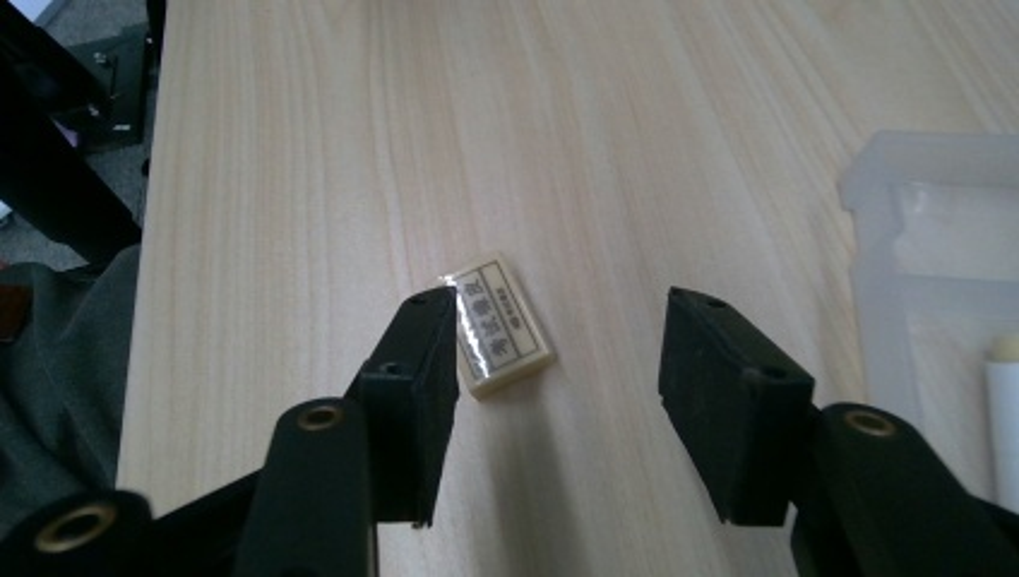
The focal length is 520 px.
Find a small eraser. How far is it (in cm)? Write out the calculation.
Position in the image: (503, 352)
Opposite edges: (460, 269), (513, 380)
Size in pixels = √((513 - 460)² + (380 - 269)²) = 123 px
Real size ≈ 3.2 cm
Depth = focal length · real size / size in pixels = 520 · 3.2 / 123 = 13.5 cm
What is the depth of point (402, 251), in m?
0.158
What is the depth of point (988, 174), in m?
0.147
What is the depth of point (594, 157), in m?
0.165
